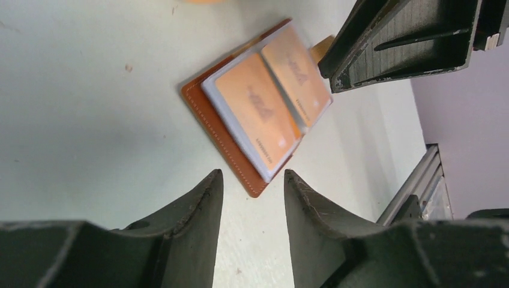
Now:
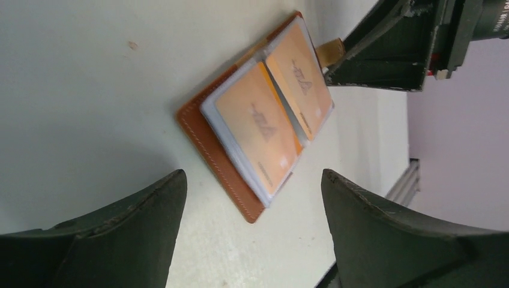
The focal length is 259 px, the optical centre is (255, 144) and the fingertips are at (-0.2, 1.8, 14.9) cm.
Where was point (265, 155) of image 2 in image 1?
[263, 133]
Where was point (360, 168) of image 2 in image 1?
[367, 156]
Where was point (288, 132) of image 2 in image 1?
[285, 116]
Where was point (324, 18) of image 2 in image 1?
[312, 23]
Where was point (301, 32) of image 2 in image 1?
[293, 32]
